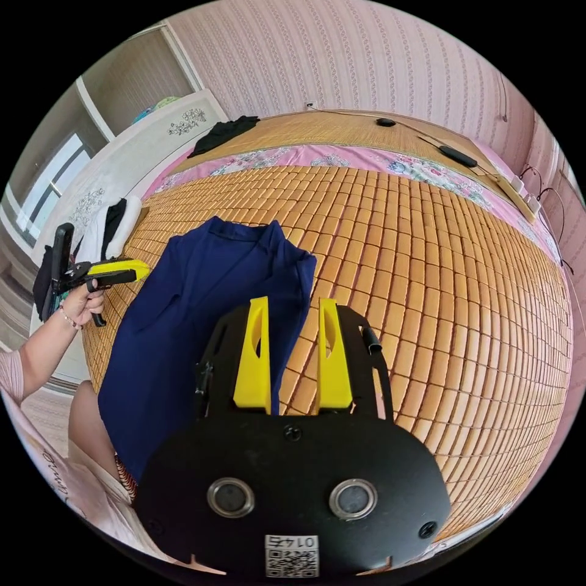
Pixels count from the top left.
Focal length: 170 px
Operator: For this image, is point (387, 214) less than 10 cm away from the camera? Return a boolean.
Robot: False
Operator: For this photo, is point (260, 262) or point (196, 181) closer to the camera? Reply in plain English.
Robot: Point (260, 262), by the look of it.
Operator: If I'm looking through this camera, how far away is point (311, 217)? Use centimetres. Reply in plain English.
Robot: Around 25.0 cm.
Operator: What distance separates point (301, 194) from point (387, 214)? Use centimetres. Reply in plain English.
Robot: It's about 15.7 cm.
